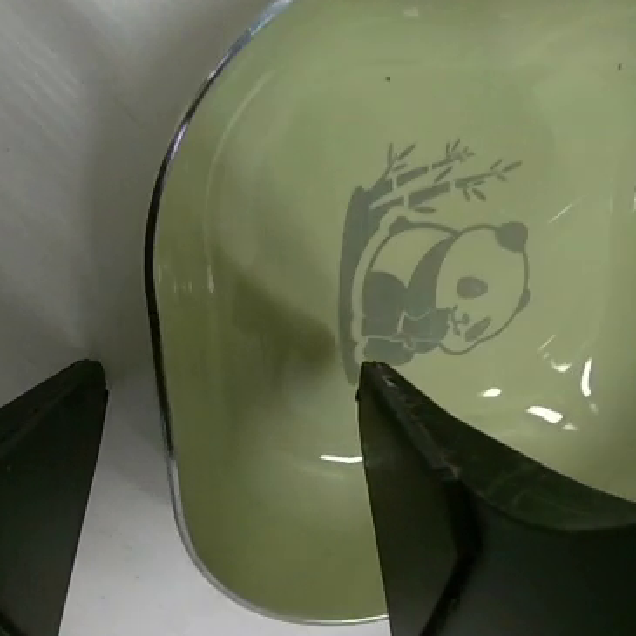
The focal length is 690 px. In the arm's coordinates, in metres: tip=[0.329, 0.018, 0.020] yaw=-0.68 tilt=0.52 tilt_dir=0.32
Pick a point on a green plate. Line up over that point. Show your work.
Green plate: pixel (506, 162)
Going straight down, the gripper lands at: (221, 364)
Gap right in the image ≈ 0.066 m
Gap up in the image ≈ 0.041 m
Image right, in the arm's axes = (cos(yaw), sin(yaw)) = (cos(-0.68), sin(-0.68)) = (0.778, -0.629)
Image up, in the arm's axes = (-sin(yaw), cos(yaw)) = (0.629, 0.778)
Move = gap right × image right + gap up × image up = 0.066 × (0.778, -0.629) + 0.041 × (0.629, 0.778) = (0.077, -0.010) m
New position = tip + move = (0.329, 0.018) + (0.077, -0.010) = (0.406, 0.008) m
Length of the move = √(0.077² + (-0.010)²) = 0.078 m
Already lined up (within 0.02 m)? 0.078 ≥ 0.02, so no
